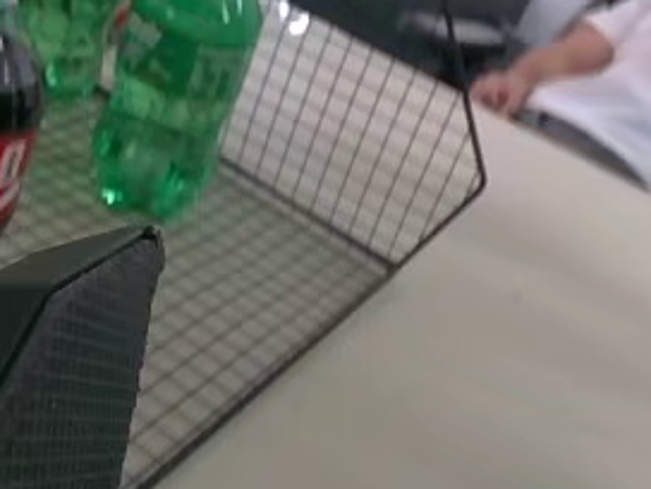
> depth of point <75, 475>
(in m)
0.081 m
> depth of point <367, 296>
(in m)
0.463 m
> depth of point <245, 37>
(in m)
0.413 m
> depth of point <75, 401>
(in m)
0.081 m
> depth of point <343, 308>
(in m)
0.450 m
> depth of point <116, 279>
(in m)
0.092 m
